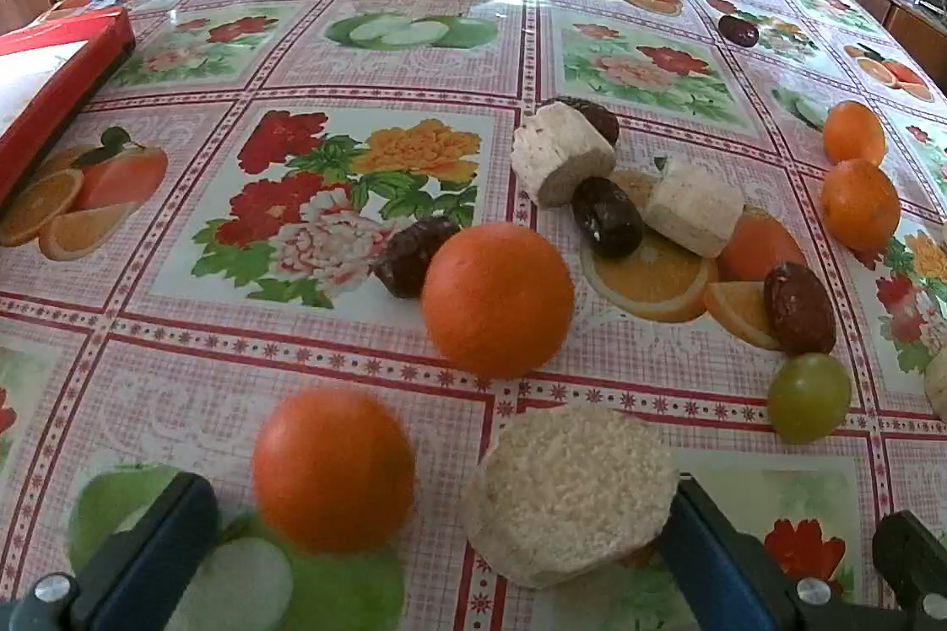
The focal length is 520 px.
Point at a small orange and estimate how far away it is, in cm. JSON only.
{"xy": [334, 464], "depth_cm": 9.0}
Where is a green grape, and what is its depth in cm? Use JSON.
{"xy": [812, 392], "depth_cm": 10.4}
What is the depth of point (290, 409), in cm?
9.6
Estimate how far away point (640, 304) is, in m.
0.141
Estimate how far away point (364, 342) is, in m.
0.134
